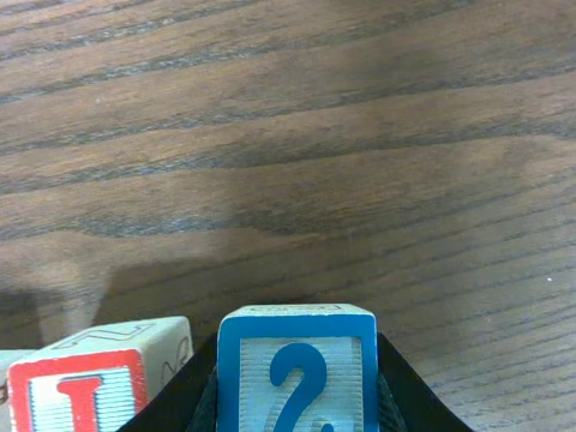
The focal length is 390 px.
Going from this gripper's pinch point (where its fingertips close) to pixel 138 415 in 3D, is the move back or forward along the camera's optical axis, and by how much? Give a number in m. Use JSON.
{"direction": "back", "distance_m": 0.037}

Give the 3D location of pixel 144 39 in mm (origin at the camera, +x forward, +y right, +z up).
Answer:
(114, -42, 52)

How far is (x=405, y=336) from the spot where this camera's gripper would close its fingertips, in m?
0.033

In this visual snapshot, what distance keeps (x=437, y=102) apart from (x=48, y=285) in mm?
123

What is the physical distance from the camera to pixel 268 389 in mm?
72

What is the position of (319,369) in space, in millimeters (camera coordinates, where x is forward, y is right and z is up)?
(72, 6, -28)

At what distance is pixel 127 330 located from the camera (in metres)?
0.099

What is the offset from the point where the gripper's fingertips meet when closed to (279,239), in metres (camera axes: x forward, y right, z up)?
(0.014, -0.003, 0.027)

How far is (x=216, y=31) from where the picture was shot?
113 mm

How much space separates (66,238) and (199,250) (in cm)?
4.0

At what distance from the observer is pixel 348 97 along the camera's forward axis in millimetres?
109

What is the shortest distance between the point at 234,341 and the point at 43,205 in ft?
0.258

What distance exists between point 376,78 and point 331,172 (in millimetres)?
29

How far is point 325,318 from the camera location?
74 mm

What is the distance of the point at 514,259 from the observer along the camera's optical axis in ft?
0.343

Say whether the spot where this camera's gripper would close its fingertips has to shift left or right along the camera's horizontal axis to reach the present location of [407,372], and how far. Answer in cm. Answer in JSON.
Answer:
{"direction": "right", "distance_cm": 2.2}

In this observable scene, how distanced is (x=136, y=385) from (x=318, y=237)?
0.057m

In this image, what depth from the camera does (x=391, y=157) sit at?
0.108 metres

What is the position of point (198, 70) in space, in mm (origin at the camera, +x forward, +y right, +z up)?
(113, -26, 42)

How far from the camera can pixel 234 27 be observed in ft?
0.368

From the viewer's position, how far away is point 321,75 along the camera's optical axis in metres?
0.110
